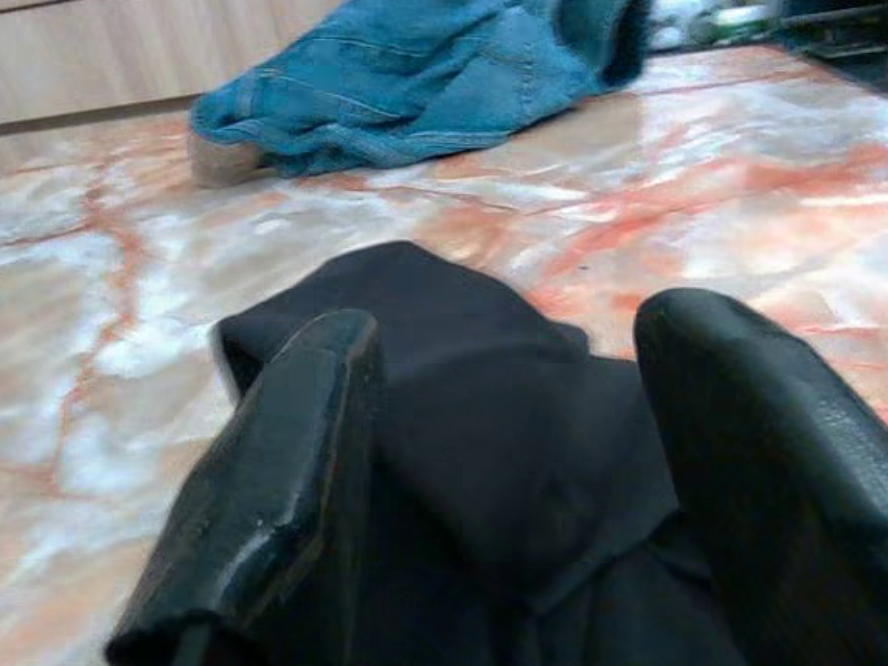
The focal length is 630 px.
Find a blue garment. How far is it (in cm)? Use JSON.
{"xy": [438, 62], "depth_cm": 50.3}
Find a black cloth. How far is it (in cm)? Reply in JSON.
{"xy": [539, 578], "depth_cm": 14.0}
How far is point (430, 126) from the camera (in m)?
0.504
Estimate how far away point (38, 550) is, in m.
0.211
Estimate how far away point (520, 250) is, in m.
0.348
